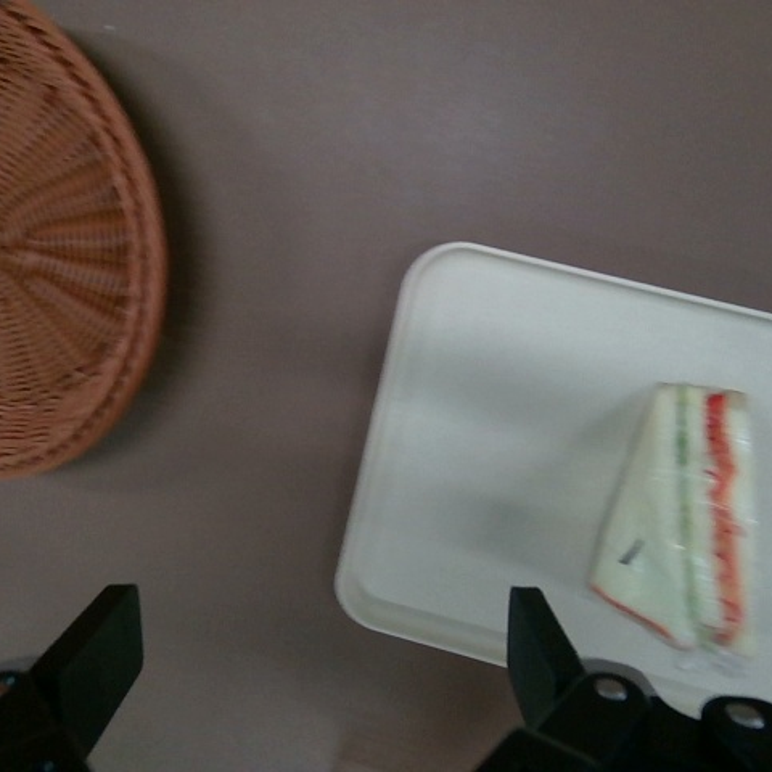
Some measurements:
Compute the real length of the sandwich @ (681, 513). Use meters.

Approximately 0.156 meters.

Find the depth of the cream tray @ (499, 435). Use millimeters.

Roughly 391 millimeters from the viewpoint.

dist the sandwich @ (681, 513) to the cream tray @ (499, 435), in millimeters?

Around 114 millimeters.

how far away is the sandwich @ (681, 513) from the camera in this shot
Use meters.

That's 0.363 meters.

